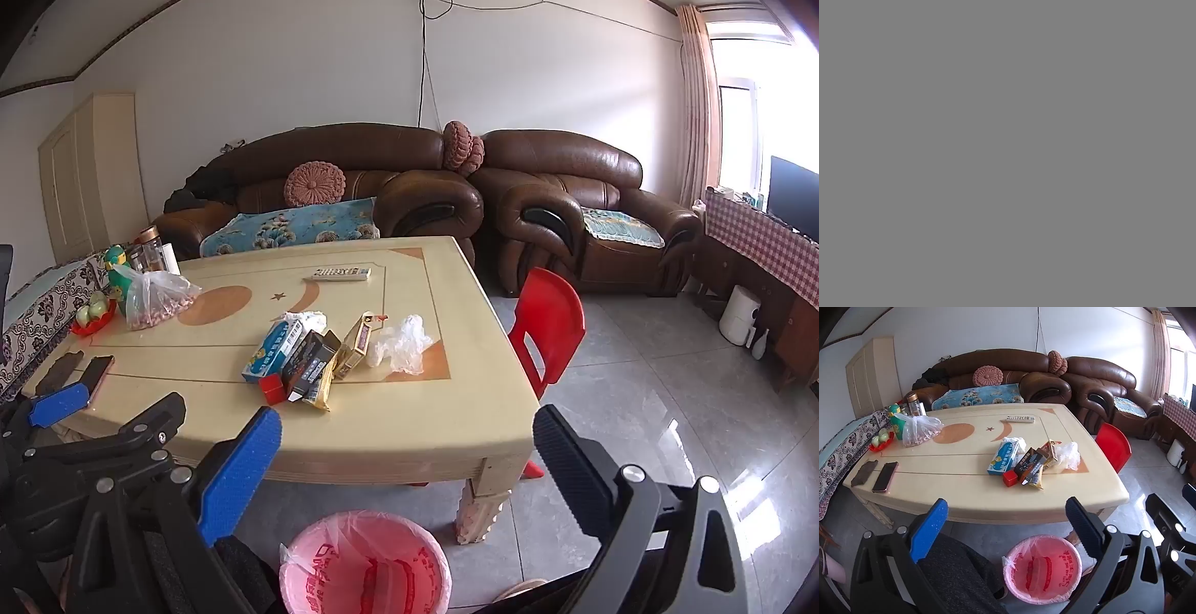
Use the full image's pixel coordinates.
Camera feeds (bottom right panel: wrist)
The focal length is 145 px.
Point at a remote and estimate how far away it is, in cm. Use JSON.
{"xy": [1020, 418], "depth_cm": 67.8}
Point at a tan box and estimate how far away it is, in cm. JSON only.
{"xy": [1051, 453], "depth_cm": 39.9}
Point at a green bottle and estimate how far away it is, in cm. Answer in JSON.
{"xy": [897, 422], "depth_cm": 57.4}
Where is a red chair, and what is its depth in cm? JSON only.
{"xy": [1115, 446], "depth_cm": 57.5}
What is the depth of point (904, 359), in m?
1.607
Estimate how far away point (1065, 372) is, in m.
1.565
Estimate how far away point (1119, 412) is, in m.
1.161
